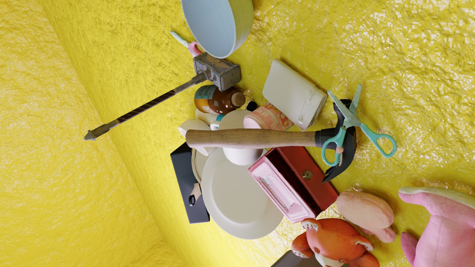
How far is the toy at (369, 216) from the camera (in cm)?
58.0
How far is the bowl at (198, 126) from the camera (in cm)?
86.8
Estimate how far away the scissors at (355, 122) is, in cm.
49.0
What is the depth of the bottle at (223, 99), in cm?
75.9
